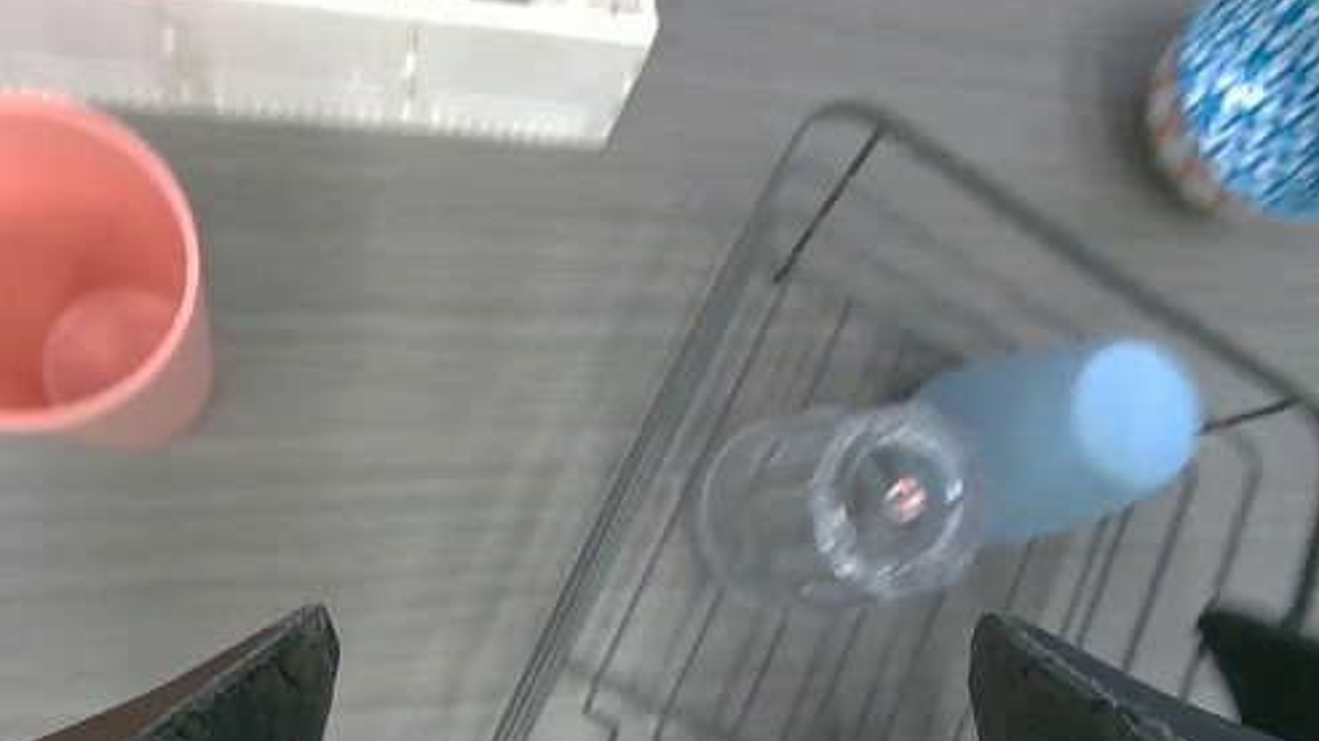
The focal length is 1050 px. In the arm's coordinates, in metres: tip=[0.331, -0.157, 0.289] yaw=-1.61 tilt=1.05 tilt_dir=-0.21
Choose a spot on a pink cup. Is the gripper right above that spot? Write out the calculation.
Pink cup: pixel (17, 292)
Spot straight below the gripper: (476, 650)
Error right in the picture: about -0.158 m
Error up in the picture: about 0.116 m
Picture right, in the arm's axes = (cos(yaw), sin(yaw)) = (cos(-1.61), sin(-1.61)) = (-0.039, -0.999)
Picture up, in the arm's axes = (-sin(yaw), cos(yaw)) = (0.999, -0.039)
Move = error right * picture right + error up * picture up = -0.158 * (-0.039, -0.999) + 0.116 * (0.999, -0.039) = (0.122, 0.153) m
Target = tip + move = (0.331, -0.157) + (0.122, 0.153) = (0.453, -0.004) m
Length of the move = sqrt(0.122^2 + 0.153^2) = 0.196 m
Lined up (within 0.02 m)? 0.196 >= 0.02, so no
